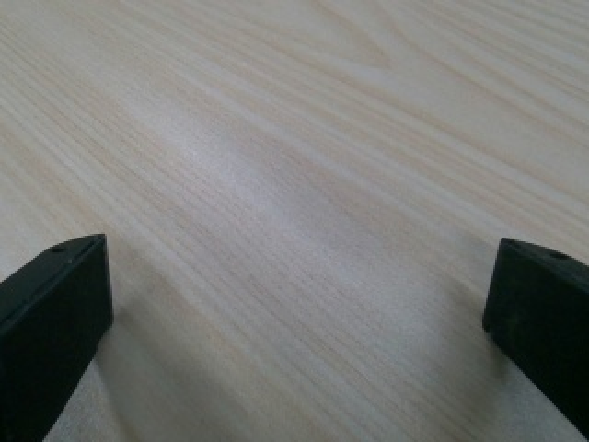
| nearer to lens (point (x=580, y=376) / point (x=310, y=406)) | Point (x=580, y=376) |
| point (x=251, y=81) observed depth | 13.4 cm |
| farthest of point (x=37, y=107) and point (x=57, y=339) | Point (x=37, y=107) |
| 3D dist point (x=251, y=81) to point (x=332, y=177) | 4.5 cm |
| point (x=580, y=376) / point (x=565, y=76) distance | 11.8 cm |
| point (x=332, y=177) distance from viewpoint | 11.9 cm |
